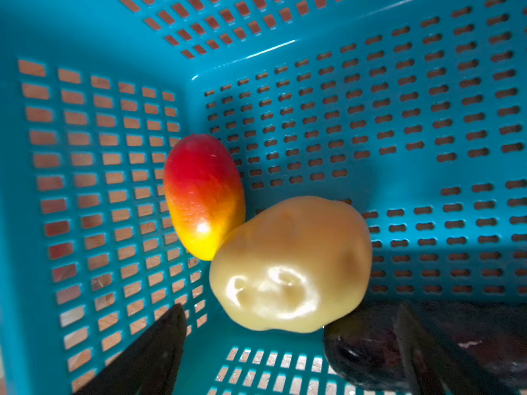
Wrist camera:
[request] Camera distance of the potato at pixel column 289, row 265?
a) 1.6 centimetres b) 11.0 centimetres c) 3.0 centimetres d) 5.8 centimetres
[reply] b
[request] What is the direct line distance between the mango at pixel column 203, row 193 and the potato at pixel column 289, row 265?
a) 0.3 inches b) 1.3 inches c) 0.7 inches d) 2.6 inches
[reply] d
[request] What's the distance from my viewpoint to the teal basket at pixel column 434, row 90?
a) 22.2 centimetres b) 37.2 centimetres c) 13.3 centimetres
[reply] c
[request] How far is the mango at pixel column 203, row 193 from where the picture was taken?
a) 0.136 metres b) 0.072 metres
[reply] a
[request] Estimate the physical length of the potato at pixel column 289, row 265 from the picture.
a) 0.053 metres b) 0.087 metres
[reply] b
